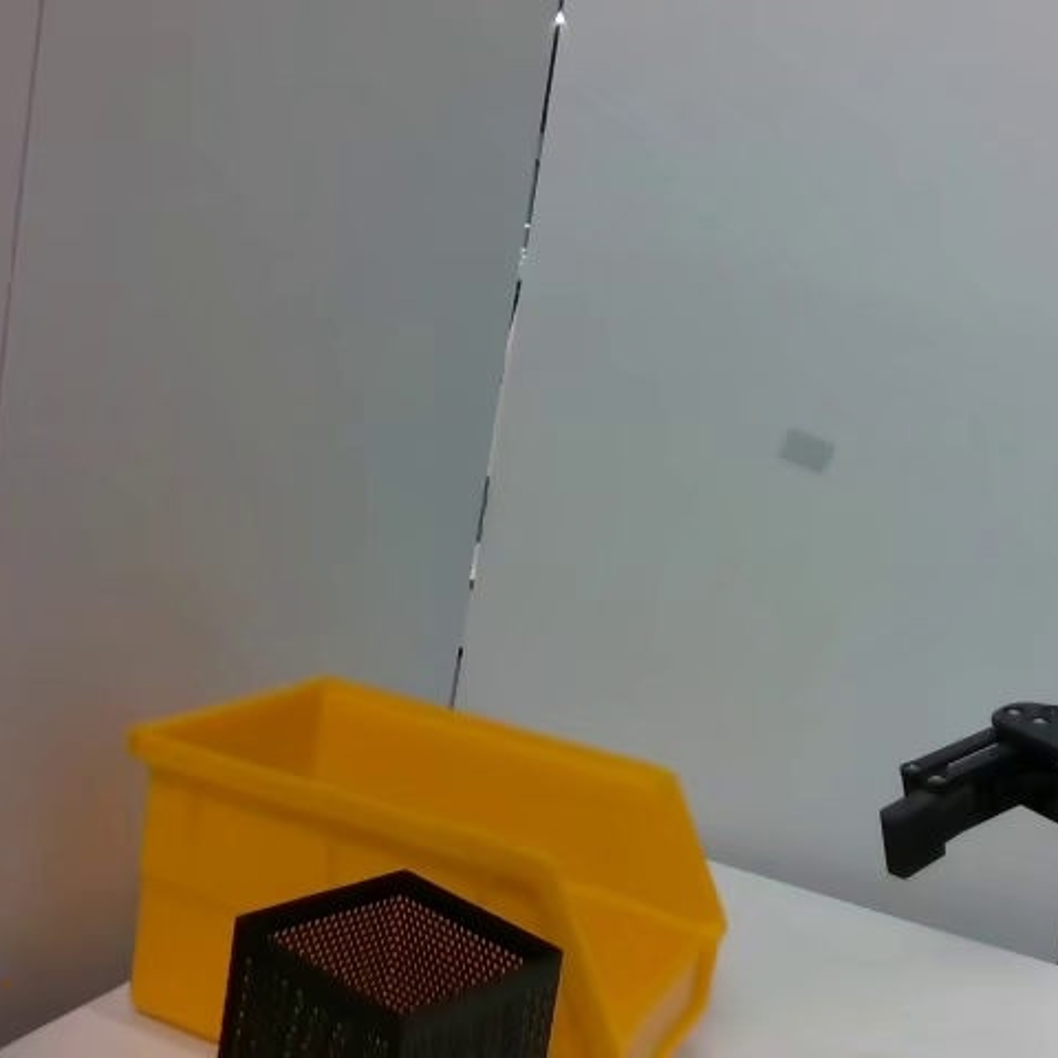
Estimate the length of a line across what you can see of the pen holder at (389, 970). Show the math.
Physical size ≈ 9.6 cm
Edge pixels: (230, 964), (560, 964)
Size in pixels = 560 − 230 = 330 px
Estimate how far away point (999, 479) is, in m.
0.786
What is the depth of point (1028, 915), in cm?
80.7
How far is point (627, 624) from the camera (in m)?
0.847
